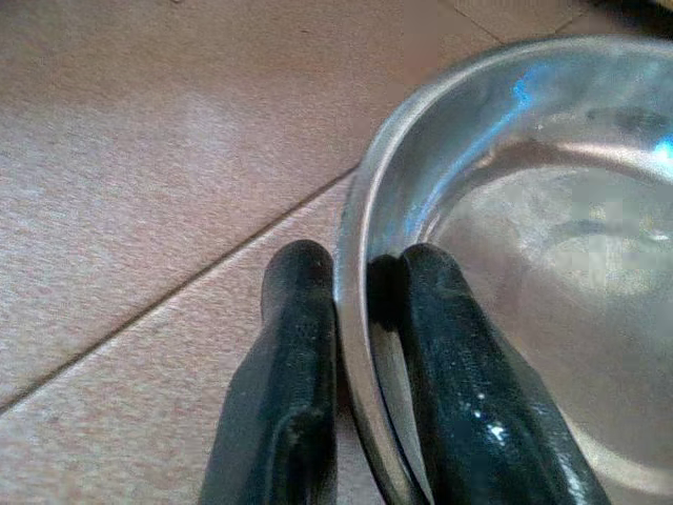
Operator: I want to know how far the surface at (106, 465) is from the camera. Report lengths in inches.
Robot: 3.3
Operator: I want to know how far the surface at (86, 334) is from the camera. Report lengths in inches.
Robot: 3.8
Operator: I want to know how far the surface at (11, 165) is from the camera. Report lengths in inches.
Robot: 4.4
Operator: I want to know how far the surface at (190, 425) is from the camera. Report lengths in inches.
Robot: 3.6
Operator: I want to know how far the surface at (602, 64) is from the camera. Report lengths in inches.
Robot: 5.3
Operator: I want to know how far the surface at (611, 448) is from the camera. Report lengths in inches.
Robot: 4.1
